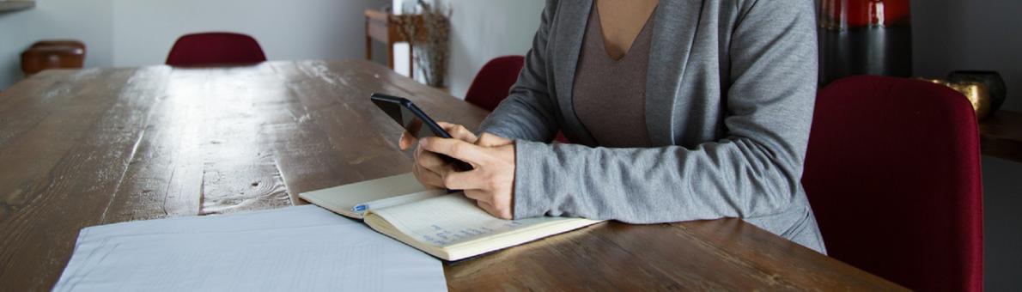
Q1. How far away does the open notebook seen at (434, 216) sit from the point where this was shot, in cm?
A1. 128.6 centimeters

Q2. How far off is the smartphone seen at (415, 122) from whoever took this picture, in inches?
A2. 53.6 inches

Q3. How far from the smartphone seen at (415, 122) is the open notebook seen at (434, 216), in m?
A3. 0.119 meters

